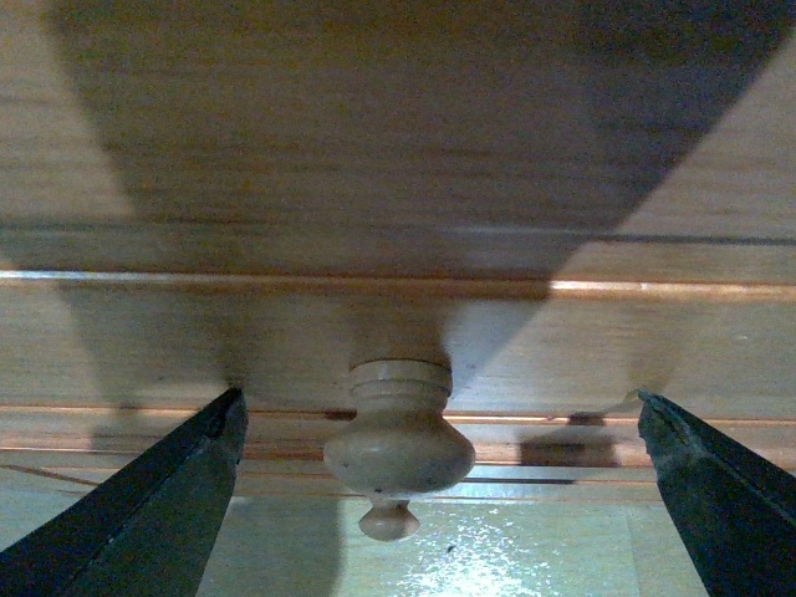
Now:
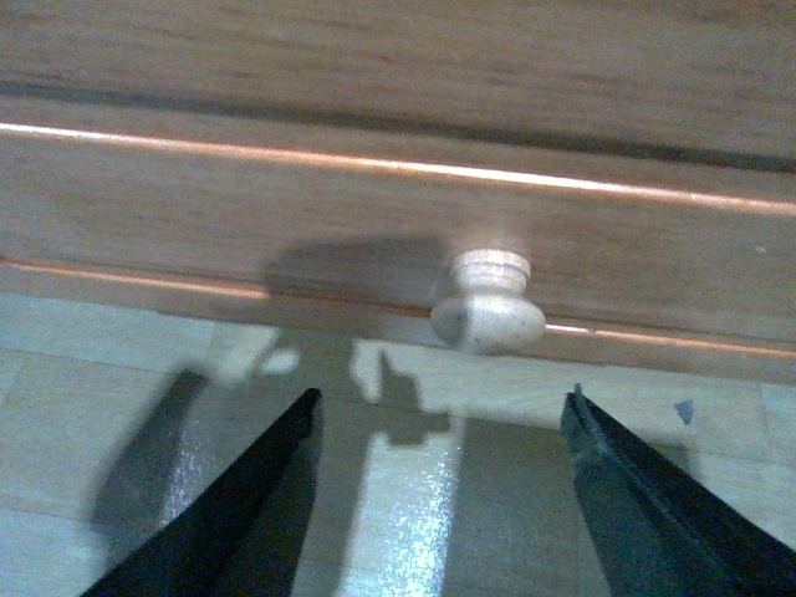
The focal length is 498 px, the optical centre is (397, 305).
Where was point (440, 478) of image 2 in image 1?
out of view
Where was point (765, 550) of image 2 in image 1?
on the gripper
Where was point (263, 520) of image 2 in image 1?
on the gripper
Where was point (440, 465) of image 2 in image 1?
out of view
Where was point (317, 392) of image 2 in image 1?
on the gripper
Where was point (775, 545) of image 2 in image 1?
on the gripper
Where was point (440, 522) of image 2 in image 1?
out of view
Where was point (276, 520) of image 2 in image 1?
on the gripper
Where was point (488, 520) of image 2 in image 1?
out of view
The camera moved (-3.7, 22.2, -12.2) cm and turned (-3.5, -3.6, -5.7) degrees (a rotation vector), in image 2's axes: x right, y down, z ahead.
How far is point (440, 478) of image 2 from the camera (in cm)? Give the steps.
Same point in image 1: out of view, so can't triangulate
Depth by eye ≈ 44.9 cm
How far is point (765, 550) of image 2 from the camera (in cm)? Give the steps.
Same point in image 1: it moves with the camera, so can't triangulate
Depth by eye ≈ 6.3 cm
